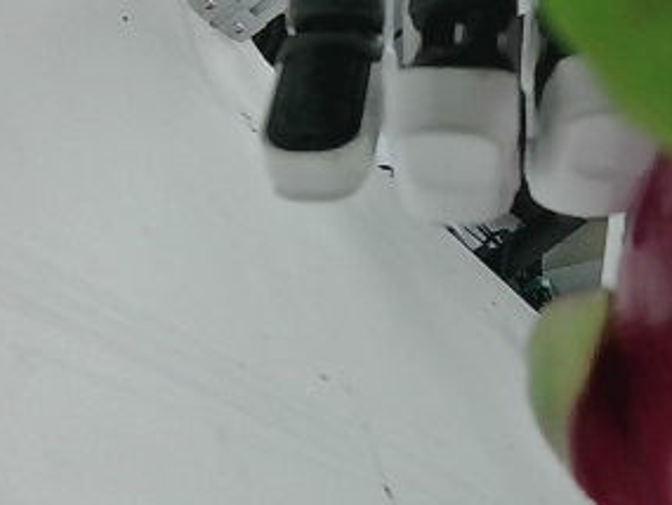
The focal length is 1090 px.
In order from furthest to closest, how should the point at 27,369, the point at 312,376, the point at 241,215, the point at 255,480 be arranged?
the point at 241,215, the point at 312,376, the point at 255,480, the point at 27,369

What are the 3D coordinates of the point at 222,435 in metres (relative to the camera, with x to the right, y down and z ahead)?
(-0.043, 0.071, 0.439)

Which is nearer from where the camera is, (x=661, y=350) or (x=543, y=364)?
(x=661, y=350)

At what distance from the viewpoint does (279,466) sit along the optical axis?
466 mm

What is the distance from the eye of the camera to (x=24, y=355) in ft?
1.177

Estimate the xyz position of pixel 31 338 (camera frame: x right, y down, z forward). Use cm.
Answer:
(-9.7, 2.7, 36.7)

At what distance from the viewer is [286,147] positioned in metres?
0.171

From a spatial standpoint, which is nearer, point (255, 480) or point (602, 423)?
point (602, 423)

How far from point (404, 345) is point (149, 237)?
0.917 ft

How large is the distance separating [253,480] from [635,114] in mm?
369

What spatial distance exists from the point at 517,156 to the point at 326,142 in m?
0.031

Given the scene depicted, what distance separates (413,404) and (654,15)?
598mm

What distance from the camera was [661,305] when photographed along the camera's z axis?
0.410 ft

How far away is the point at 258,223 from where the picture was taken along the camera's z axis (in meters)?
0.622

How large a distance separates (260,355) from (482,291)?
580 millimetres

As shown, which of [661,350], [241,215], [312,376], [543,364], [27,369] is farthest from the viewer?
[241,215]

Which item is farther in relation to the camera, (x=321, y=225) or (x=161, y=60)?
(x=321, y=225)

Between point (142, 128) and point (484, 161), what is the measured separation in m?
0.422

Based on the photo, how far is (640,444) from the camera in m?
0.132

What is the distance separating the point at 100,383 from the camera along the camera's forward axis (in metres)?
0.386

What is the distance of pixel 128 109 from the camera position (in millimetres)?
556

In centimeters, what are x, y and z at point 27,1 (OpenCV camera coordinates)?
(-14.5, -11.9, 52.8)

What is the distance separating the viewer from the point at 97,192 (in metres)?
0.473
